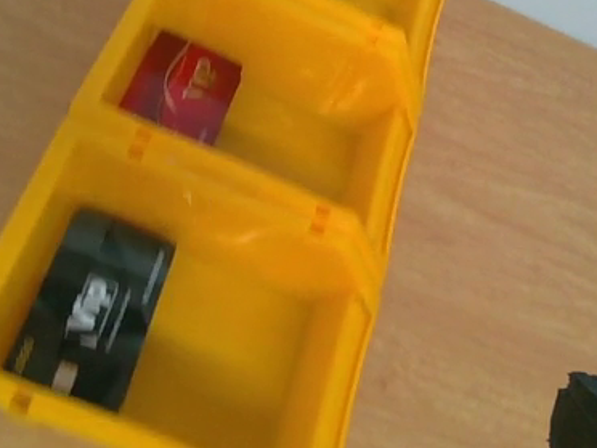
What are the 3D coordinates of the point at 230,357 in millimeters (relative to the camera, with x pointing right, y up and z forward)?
(-36, -69, 332)

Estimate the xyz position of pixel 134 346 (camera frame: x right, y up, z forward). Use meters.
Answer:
(-0.077, -0.057, 0.293)

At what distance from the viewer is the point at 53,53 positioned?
35.8cm

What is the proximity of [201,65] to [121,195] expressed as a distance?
10.8 cm

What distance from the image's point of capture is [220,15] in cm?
34.7

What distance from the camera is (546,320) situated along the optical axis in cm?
41.3

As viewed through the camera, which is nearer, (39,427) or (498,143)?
(39,427)

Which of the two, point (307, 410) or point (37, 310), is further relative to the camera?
point (307, 410)

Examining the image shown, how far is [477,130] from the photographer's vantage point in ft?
1.48

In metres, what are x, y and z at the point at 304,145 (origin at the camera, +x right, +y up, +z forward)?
(0.003, 0.049, 0.394)

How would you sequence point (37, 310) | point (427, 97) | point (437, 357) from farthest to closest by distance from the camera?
point (427, 97) > point (437, 357) > point (37, 310)

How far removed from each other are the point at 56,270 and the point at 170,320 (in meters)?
0.07

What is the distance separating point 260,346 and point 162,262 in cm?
7.1

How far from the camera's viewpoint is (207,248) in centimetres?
32.4

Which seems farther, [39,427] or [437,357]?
[437,357]

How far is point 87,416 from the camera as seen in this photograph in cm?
22.8

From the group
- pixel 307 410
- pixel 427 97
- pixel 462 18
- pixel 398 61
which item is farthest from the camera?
pixel 462 18

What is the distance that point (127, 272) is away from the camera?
0.30 m

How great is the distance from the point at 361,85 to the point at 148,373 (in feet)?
0.66

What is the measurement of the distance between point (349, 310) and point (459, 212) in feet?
0.46

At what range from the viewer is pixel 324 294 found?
13.24 inches

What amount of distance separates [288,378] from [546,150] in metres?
0.27

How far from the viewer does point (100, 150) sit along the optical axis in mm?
267
